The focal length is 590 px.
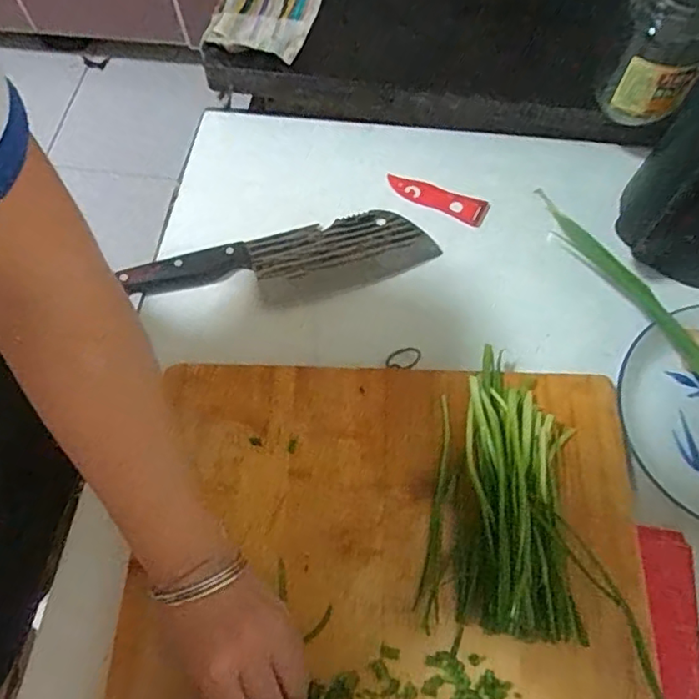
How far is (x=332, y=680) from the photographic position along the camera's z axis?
395 mm

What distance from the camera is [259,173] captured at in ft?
2.03

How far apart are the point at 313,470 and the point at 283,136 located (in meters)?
0.37

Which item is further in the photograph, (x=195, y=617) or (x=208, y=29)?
(x=208, y=29)

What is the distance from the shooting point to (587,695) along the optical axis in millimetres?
387

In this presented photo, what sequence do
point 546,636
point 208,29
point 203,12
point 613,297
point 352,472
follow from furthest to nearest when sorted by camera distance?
point 203,12
point 208,29
point 613,297
point 352,472
point 546,636

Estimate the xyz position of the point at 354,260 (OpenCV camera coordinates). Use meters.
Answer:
(0.004, -0.085, 0.560)

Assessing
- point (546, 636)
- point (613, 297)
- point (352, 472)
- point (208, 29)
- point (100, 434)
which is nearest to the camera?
point (100, 434)

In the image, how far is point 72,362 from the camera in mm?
311

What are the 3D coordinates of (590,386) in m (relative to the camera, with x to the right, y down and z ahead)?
(0.194, 0.030, 0.472)

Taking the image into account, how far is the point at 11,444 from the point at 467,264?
417 mm

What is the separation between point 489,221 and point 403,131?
5.72 inches

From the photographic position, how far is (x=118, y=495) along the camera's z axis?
0.35 m

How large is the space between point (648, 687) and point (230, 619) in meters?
0.28

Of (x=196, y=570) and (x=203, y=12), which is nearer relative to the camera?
(x=196, y=570)

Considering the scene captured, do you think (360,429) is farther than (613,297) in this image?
No

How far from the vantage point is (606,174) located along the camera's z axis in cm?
60.4

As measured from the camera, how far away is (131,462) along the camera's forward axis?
0.34 meters

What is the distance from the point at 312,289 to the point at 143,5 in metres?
1.36

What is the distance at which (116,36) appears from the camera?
63.89 inches

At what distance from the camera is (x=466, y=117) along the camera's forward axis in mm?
617

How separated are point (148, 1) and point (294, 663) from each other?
1636mm

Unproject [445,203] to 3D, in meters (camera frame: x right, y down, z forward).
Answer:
(0.096, -0.146, 0.587)
